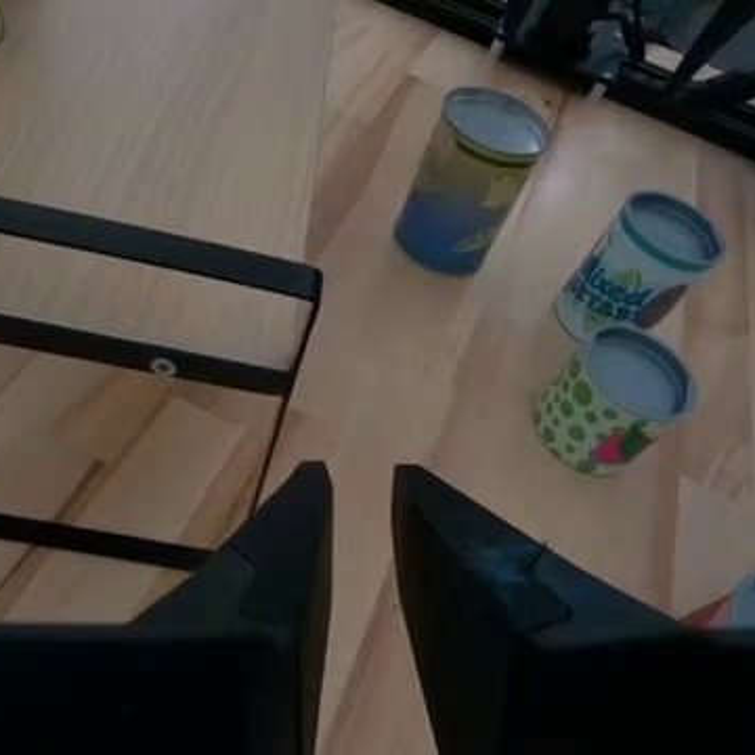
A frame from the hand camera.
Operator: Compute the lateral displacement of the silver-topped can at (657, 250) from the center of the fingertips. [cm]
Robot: 18.5 right
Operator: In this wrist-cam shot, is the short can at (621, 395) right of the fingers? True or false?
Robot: true
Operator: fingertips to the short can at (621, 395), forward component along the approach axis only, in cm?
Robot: 23.3
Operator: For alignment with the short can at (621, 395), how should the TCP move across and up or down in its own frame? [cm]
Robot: 15.1 right, then 7.0 down
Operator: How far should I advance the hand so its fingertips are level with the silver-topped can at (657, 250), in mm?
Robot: 289
